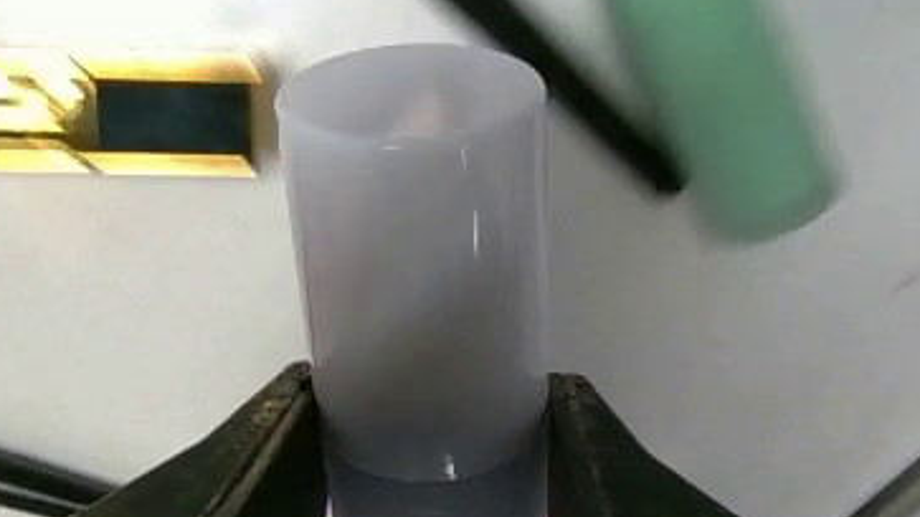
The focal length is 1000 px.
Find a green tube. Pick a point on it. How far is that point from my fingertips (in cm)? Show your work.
Where the fingertips would meet: pixel (439, 392), depth ≈ 14.9 cm
Green tube: pixel (705, 41), depth ≈ 20.9 cm
Ahead = object depth − fingertip depth = 20.9 − 14.9 = 6.0 cm
Right of the fingertips ≈ 5.4 cm
Down from the fingertips ≈ -6.7 cm
Straight-line distance = √(ahead² + right² + down²) = √(6.0² + 5.4² + (-6.7)²) = 10.5 cm
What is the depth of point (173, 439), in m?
0.253
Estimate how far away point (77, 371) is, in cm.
24.6
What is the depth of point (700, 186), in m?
0.229
